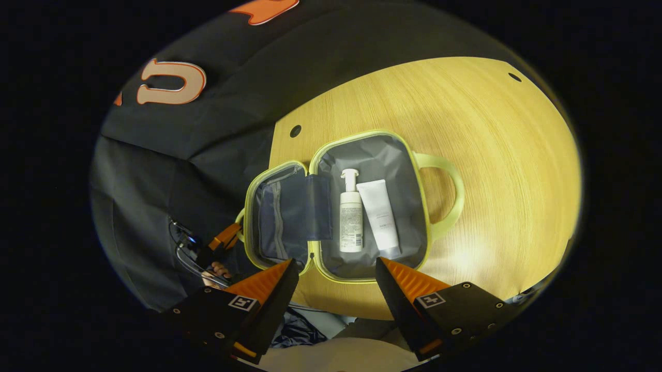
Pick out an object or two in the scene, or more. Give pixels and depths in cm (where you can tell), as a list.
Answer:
- pump bottle (350, 217): 31.1 cm
- tube (380, 217): 28.7 cm
- worktop (491, 155)

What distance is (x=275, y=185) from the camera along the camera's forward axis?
46.3 centimetres

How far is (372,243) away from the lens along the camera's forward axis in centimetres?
30.3

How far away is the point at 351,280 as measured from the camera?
0.838 ft

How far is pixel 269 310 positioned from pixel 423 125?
0.41m

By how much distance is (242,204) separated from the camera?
0.84 metres

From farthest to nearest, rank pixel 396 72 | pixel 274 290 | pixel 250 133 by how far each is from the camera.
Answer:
pixel 250 133
pixel 396 72
pixel 274 290

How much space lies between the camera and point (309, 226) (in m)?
0.32

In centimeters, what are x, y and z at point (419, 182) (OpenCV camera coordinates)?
(12.9, -1.3, 22.3)

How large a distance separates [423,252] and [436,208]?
0.10m

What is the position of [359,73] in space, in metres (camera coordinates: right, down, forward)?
(0.089, -0.425, 0.403)

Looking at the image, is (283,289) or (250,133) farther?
(250,133)

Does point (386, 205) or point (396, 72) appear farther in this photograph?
point (396, 72)

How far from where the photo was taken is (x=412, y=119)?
319 millimetres

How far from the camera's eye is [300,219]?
39.5cm

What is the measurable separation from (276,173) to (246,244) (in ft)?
0.79

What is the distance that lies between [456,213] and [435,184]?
0.345 feet

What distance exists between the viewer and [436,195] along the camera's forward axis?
26.6 centimetres
